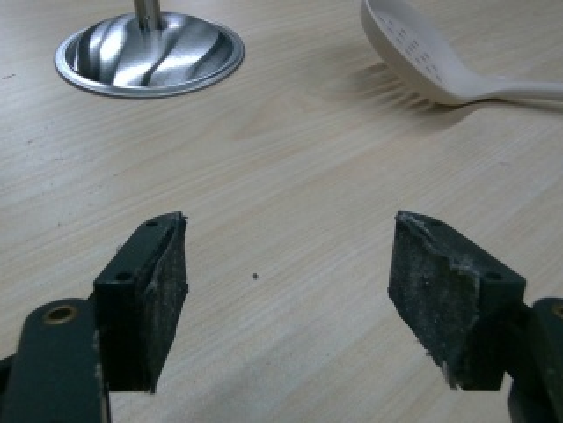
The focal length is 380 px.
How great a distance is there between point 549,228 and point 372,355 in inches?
5.05

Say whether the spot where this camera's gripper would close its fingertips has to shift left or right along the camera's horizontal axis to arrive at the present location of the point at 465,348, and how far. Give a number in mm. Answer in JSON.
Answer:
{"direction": "right", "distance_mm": 32}

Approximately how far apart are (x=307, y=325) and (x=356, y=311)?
22mm

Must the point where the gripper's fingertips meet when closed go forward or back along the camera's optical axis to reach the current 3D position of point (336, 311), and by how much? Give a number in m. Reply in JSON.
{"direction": "forward", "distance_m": 0.046}

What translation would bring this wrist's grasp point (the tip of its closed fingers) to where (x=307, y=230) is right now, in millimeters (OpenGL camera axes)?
(10, -1, -75)

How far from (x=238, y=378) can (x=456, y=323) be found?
8.7 centimetres

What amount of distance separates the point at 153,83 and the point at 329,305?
0.641 ft

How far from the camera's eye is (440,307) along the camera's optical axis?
0.081 m

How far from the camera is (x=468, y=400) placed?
14.0 centimetres

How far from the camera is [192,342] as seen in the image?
144 mm

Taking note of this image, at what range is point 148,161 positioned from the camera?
212 mm

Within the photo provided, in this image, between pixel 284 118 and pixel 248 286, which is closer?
pixel 248 286

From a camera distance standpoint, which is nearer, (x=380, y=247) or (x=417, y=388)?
(x=417, y=388)

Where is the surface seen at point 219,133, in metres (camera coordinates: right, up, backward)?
(-0.039, 0.049, -0.236)

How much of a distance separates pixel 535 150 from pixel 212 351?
9.38 inches

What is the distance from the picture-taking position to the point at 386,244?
0.187m

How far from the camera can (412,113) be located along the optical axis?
27.2 cm

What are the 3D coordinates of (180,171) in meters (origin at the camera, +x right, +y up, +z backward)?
(-0.056, 0.022, -0.208)

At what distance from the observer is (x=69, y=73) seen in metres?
0.263

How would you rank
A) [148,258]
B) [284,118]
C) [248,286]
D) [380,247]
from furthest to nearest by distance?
1. [284,118]
2. [380,247]
3. [248,286]
4. [148,258]

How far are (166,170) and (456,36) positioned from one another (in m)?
0.312

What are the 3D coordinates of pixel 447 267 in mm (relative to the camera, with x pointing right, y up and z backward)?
(33, -11, -79)

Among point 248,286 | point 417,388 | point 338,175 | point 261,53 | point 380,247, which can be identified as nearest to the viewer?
point 417,388

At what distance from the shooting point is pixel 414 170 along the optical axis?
22.9 centimetres

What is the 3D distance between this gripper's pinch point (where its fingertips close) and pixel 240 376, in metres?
0.060

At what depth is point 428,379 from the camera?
0.144 meters

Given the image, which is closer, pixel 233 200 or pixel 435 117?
pixel 233 200
